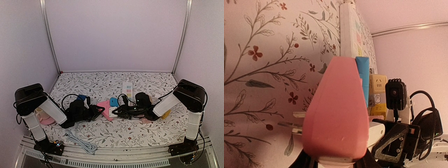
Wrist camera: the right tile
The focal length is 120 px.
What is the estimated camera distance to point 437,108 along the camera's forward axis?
52.5 cm

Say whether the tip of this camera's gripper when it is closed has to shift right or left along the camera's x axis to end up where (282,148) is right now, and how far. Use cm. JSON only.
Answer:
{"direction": "left", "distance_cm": 5.3}

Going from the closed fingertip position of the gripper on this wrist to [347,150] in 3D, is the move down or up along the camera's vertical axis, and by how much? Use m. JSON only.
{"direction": "up", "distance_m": 0.019}

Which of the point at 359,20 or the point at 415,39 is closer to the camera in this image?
the point at 359,20

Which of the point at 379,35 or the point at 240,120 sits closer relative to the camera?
the point at 240,120

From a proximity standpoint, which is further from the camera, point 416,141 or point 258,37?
point 416,141

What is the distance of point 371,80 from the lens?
0.336m

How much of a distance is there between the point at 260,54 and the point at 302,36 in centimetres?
7.1

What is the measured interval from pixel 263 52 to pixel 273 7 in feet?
0.191

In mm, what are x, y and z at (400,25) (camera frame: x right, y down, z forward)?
(449, -385, 669)

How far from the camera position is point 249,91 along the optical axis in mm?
82

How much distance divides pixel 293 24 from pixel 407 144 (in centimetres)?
25.3

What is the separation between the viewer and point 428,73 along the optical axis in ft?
1.907

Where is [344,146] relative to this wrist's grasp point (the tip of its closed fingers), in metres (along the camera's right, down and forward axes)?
(0.004, -0.021, -0.042)

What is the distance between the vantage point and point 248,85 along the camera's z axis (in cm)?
8.2

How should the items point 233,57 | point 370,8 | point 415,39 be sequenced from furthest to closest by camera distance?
point 415,39, point 370,8, point 233,57

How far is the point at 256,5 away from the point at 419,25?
905mm

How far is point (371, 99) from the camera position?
0.389 metres

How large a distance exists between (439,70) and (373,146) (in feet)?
2.459

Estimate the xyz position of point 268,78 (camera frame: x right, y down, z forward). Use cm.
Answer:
(-6.2, -0.3, 10.1)

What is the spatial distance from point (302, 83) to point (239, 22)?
0.099 m

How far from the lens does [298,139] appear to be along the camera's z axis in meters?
0.123

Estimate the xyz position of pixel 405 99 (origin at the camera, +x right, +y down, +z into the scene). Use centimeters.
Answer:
(12.2, 2.9, 18.1)

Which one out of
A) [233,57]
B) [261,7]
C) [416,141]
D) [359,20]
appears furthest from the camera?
[359,20]

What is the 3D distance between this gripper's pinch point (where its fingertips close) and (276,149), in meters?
0.059

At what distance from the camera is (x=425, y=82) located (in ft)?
1.916

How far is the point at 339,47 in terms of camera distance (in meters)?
0.250
